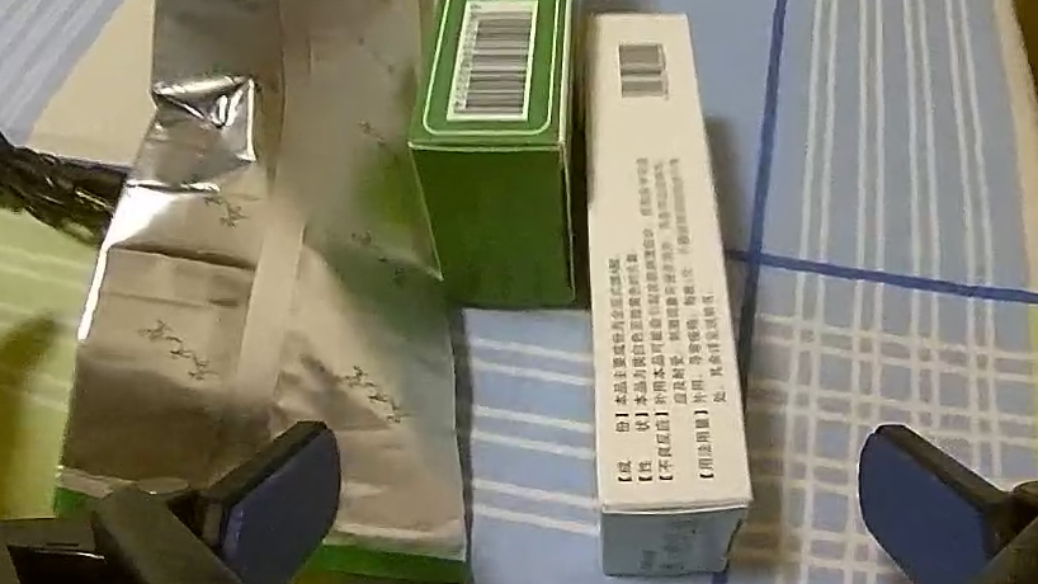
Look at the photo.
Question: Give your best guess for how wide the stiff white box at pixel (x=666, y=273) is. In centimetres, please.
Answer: 2.6 centimetres

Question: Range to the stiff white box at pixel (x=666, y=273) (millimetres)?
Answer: 185 millimetres

